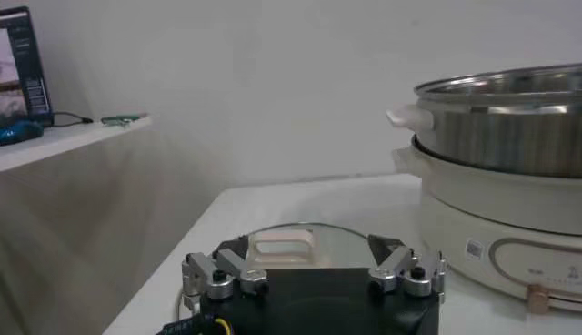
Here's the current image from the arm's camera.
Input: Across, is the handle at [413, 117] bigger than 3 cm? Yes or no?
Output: yes
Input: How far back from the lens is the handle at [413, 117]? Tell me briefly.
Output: It's 35 cm away.
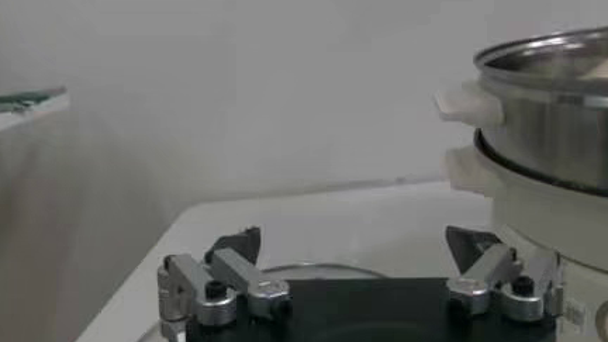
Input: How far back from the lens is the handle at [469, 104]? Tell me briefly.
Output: It's 35 cm away.
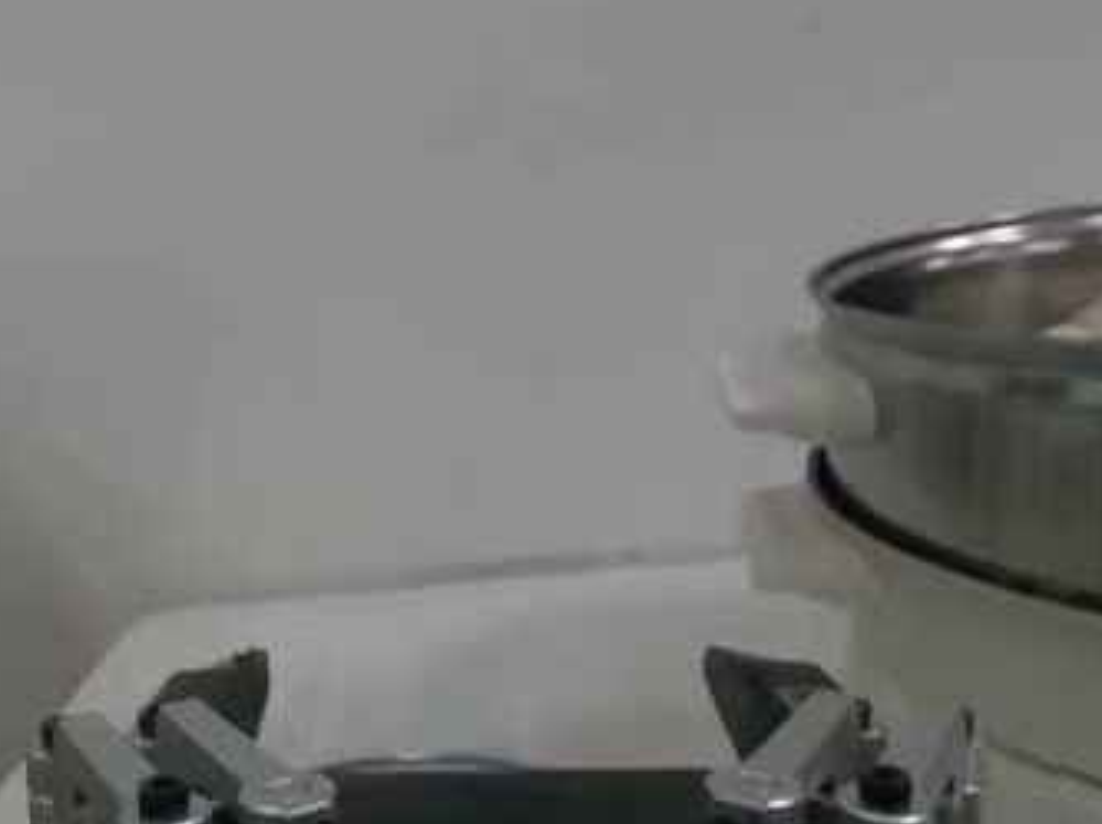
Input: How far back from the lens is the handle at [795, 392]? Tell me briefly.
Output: It's 35 cm away.
